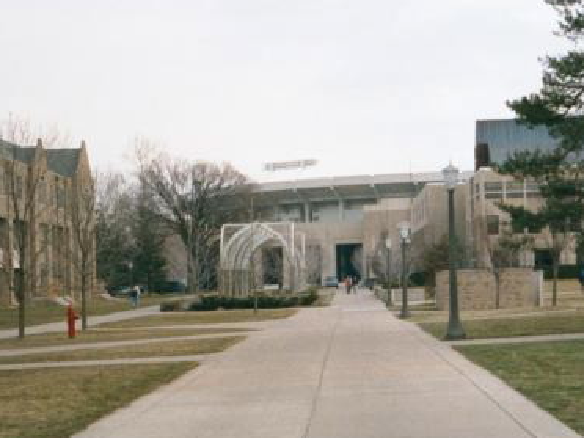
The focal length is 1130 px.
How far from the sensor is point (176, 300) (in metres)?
61.7

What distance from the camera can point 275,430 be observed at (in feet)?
40.1

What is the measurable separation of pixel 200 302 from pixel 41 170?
10164mm

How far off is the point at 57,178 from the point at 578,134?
51654 millimetres

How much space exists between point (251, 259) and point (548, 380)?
162 ft

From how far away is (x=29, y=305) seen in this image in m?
73.5

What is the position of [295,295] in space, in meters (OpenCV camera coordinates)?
(0.23, 4.12, 60.30)

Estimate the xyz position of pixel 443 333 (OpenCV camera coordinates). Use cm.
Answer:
(403, 305, 2971)

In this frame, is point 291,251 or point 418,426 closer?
point 418,426

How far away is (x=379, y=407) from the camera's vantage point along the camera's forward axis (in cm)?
1387

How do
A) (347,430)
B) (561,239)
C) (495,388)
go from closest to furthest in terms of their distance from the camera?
(347,430), (495,388), (561,239)

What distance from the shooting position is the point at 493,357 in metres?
21.2

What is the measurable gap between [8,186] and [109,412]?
1080 inches

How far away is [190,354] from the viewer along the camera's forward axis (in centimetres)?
2545

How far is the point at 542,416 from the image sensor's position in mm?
12372

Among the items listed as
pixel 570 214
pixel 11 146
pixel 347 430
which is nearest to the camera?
pixel 347 430

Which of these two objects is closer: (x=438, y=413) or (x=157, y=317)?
(x=438, y=413)

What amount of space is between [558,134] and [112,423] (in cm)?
2067

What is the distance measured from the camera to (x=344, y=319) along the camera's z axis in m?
39.9

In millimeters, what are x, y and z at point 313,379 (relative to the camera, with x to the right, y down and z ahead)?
(341, 2550, 17909)

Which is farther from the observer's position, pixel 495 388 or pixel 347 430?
pixel 495 388

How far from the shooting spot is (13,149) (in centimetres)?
4286

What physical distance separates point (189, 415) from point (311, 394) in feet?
7.60
